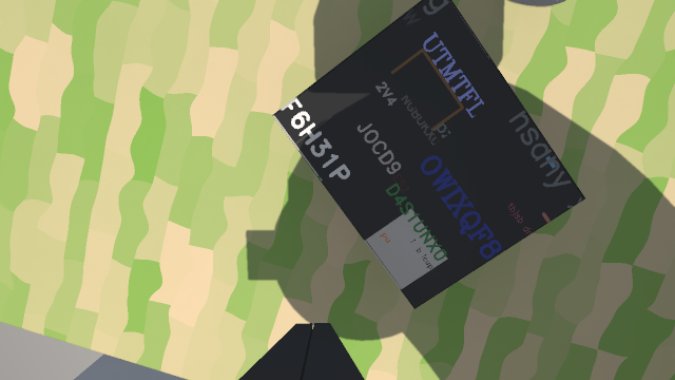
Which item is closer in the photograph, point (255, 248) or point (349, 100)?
point (349, 100)

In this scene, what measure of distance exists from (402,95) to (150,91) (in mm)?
101

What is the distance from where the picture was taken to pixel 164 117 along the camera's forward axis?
0.157 metres

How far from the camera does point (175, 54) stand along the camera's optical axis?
15.3 centimetres

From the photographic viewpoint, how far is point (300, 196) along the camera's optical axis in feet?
0.518

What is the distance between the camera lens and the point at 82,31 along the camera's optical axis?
0.154 meters

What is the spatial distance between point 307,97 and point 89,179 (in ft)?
0.340

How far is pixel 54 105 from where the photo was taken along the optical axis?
0.159 m

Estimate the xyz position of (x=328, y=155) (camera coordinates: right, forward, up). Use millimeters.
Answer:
(-3, 132, 12)

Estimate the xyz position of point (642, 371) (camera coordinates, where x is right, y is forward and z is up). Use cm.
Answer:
(12.5, 15.9, -7.4)

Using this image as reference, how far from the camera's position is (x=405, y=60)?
0.413 ft

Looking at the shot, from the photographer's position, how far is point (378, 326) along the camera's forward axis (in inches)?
6.43

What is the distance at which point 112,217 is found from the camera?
0.164 m

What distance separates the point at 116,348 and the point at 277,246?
8.8 centimetres

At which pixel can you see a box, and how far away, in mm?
(428, 151), 129 mm

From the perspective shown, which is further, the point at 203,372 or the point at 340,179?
the point at 203,372

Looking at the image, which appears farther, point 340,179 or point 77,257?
point 77,257

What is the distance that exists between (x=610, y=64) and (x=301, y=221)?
131 mm
